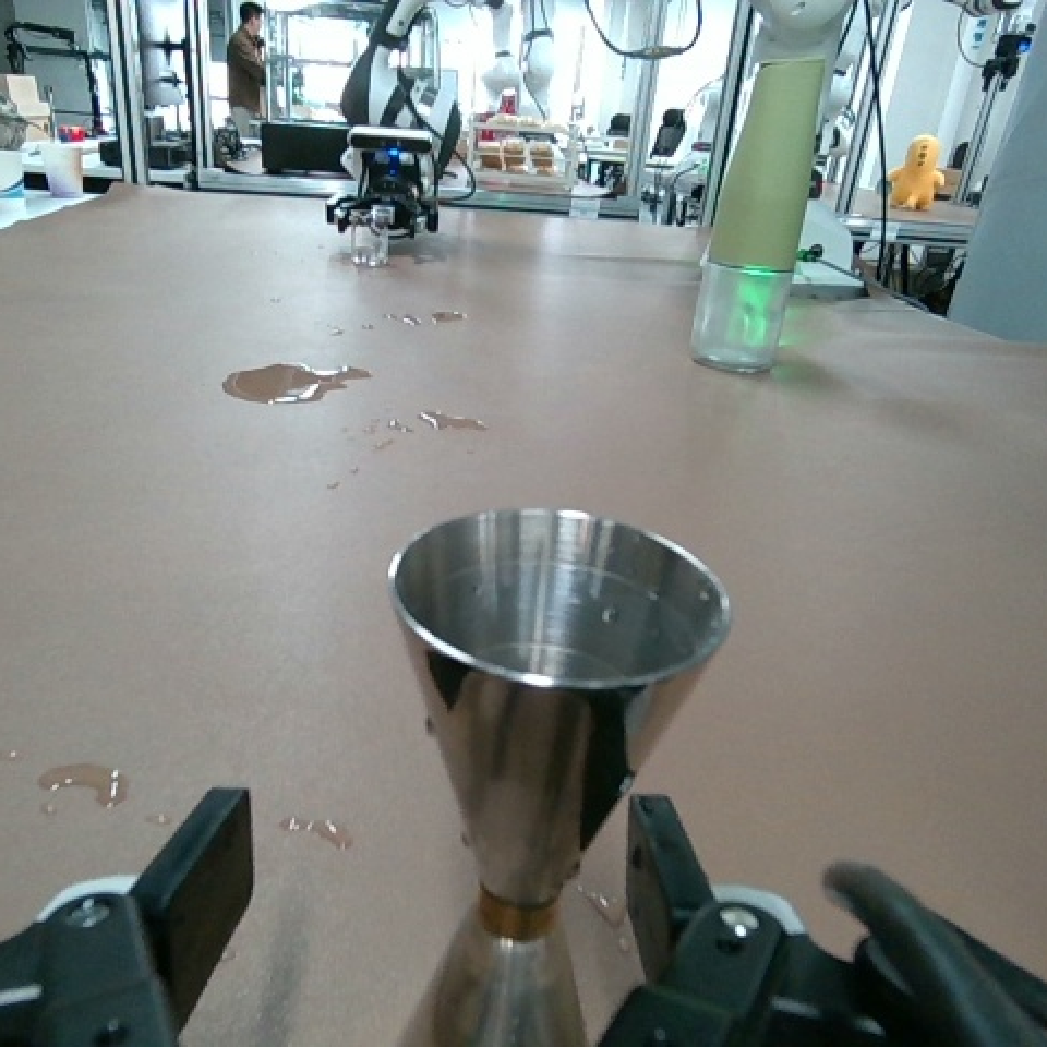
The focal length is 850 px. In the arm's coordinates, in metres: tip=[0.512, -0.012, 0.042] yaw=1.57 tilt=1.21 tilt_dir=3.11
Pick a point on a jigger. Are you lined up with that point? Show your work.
Jigger: pixel (555, 657)
Spot straight below the gripper: (437, 852)
Gap right in the image ≈ 0.018 m
Gap up in the image ≈ -0.006 m (as if seen from straight overhead; perspective puts the point's pixel above the landing spot)
Image right, in the arm's axes = (cos(yaw), sin(yaw)) = (cos(1.57), sin(1.57)) = (0.001, 1.000)
Image up, in the arm's axes = (-sin(yaw), cos(yaw)) = (-1.000, 0.001)
Move = gap right * image right + gap up * image up = 0.018 * (0.001, 1.000) + (-0.006) * (-1.000, 0.001) = (0.006, 0.018) m
New position = tip + move = (0.512, -0.012) + (0.006, 0.018) = (0.518, 0.006) m
Length of the move = sqrt(0.006^2 + 0.018^2) = 0.019 m
Lined up (within 0.02 m)? 0.019 < 0.02, so yes
